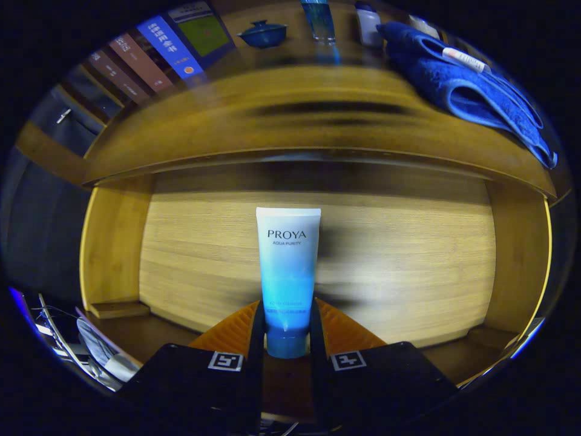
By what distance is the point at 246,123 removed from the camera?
105mm

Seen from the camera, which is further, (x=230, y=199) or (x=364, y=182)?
(x=230, y=199)

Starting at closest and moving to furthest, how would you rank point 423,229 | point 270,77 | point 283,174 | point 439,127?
1. point 439,127
2. point 270,77
3. point 423,229
4. point 283,174

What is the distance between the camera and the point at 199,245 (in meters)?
0.204

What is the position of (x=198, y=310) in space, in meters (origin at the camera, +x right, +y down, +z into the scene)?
(-0.107, 0.122, 0.187)

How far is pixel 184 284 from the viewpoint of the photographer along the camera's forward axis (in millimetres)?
199

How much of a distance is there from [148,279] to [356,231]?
276 millimetres

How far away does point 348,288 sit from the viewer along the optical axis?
6.33 inches

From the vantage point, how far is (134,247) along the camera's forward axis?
213 mm

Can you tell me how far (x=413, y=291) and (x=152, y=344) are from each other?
262 mm

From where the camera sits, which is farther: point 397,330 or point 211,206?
point 211,206

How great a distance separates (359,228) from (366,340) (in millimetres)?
119

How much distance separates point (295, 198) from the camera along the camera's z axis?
7.53 inches

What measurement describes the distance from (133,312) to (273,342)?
0.714 ft

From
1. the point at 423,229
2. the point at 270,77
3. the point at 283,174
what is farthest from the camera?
the point at 283,174

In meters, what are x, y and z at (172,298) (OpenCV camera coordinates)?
(-0.150, 0.115, 0.199)

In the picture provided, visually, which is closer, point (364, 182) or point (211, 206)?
point (364, 182)

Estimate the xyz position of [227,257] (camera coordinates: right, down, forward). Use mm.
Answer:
(-64, 46, 193)

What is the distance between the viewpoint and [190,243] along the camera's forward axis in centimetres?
20.7

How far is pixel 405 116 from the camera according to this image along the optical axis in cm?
8.8

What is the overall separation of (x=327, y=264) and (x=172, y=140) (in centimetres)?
17.3

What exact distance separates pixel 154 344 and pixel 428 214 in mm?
312

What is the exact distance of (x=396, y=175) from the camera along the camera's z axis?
174 millimetres
